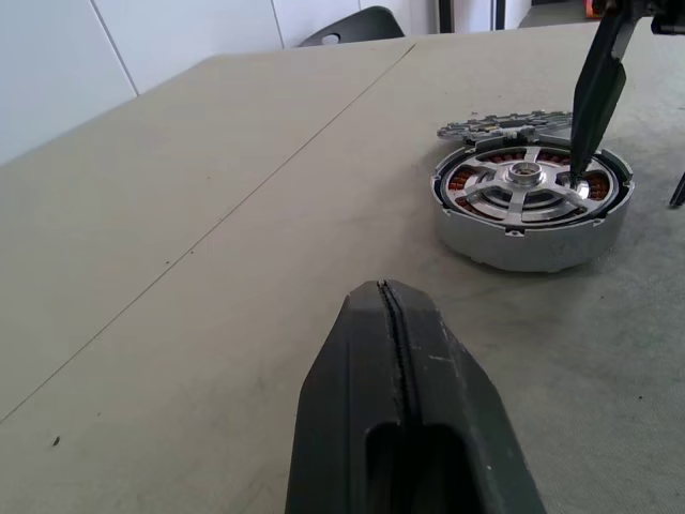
Q1. Quick check: how far is the lid at (504, 123) from the surface at (265, 268)? Roughly is fine. Spell it out.
A1. Eighteen centimetres.

Q2. Looking at this photo, what's the depth of the surface at (441, 263)? Roughly is fine. Spell it out.
A2. Twenty-two centimetres.

Q3. Range to the lid at (504, 123)? Roughly is fine. Spell it out.
A3. Twenty-eight centimetres.

Q4. Depth of the surface at (656, 258) from the viewer? Roughly is fine. Spell it out.
A4. Nineteen centimetres.

